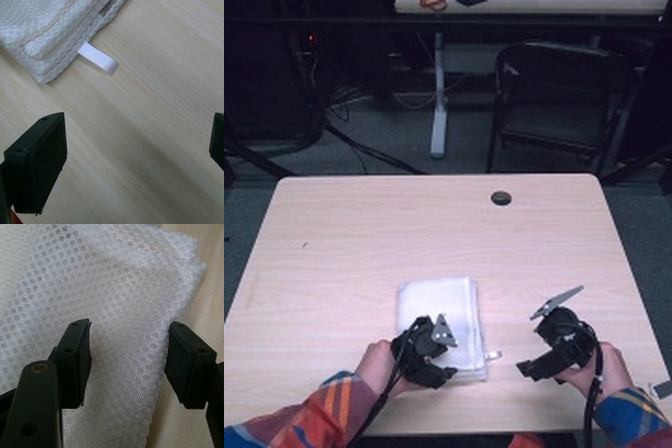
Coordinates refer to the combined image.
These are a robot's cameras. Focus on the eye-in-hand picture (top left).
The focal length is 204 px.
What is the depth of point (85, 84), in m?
0.156
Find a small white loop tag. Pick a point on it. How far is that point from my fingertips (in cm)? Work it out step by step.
Where the fingertips would meet: pixel (136, 123), depth ≈ 11.2 cm
Small white loop tag: pixel (98, 58), depth ≈ 15.6 cm
Forward = object depth − fingertip depth = 15.6 − 11.2 = 4.4 cm
Right of the fingertips ≈ -2.6 cm
Down from the fingertips ≈ -4.8 cm
Distance = √(forward² + right² + down²) = √(4.4² + (-2.6)² + (-4.8)²) = 7.0 cm
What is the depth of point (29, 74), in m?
0.162
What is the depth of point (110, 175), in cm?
14.5
